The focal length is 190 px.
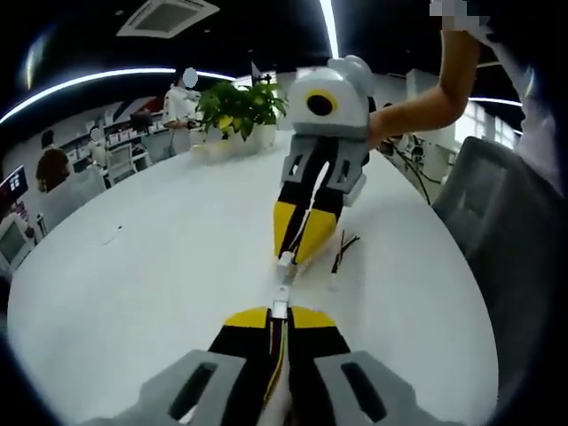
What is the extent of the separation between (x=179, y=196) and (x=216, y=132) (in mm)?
411

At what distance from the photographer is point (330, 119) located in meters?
0.145

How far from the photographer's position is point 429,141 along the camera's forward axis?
8.541 feet

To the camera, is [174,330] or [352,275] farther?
[352,275]

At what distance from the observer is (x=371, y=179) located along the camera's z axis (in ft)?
1.348

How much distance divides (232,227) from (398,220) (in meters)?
0.252

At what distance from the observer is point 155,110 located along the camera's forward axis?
3.250 metres

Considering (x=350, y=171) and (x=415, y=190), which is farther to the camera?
(x=415, y=190)

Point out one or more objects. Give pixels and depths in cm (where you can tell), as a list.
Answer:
- potted plant [235, 107]: 56.7 cm
- round white table [151, 267]: 18.8 cm
- grey chair [497, 223]

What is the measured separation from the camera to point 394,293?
0.145 meters

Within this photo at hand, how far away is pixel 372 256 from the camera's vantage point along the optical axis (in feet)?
0.627

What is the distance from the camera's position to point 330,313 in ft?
0.453

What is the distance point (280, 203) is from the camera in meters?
0.162

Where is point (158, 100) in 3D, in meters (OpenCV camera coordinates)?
(-3.139, -3.000, 3.213)

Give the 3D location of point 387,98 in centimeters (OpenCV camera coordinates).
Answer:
(262.8, -302.1, 340.9)

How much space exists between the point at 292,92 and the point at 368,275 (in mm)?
191

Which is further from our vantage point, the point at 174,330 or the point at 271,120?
the point at 271,120

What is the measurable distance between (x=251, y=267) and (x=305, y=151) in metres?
0.132
